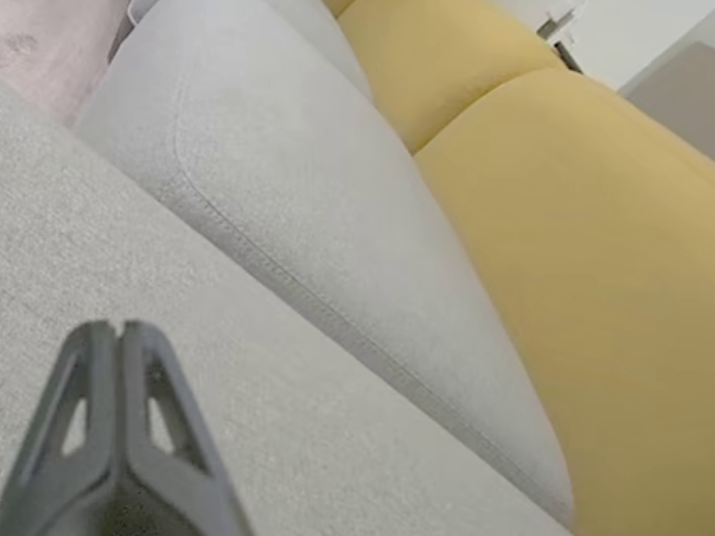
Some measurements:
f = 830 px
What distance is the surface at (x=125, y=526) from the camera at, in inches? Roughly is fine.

Roughly 3 in.

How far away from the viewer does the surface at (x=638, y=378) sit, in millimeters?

Roughly 1015 mm.

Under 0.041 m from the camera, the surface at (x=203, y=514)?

No.

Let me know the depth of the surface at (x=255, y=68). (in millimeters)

Roughly 1002 mm.

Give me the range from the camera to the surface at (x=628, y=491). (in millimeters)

Roughly 925 mm.

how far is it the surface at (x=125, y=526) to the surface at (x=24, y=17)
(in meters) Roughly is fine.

Roughly 1.72 m.

